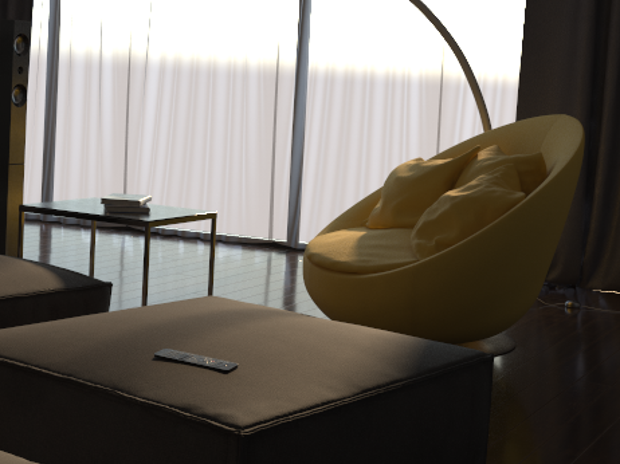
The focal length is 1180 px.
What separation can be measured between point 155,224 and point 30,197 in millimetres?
4320

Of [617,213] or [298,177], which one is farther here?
[298,177]

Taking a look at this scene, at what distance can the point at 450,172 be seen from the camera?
5.19 metres

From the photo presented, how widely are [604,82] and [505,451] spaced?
3.39 meters

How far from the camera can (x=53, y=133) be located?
26.9ft

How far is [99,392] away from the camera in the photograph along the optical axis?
267cm

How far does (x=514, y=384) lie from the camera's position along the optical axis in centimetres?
446

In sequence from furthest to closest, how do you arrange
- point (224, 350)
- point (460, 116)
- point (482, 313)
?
1. point (460, 116)
2. point (482, 313)
3. point (224, 350)

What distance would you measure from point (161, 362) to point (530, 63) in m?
4.27

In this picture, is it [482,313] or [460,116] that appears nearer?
[482,313]

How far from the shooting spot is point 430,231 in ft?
15.5

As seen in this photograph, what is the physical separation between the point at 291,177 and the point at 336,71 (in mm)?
740

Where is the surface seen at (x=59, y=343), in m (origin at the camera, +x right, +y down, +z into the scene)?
(-0.62, 0.27, 2.94)

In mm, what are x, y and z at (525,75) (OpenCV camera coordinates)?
(1207, -875, 6547)

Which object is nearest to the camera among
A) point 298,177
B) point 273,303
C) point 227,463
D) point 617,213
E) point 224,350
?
point 227,463

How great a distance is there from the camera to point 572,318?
5813 mm

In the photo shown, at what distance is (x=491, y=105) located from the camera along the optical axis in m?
7.06

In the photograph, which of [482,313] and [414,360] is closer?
[414,360]

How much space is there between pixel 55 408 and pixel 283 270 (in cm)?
410

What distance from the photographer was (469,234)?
4588mm

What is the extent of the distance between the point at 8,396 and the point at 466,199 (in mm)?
2285

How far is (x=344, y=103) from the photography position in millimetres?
7402

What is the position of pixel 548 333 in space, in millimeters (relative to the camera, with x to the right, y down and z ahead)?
(1089, 461, 5428)
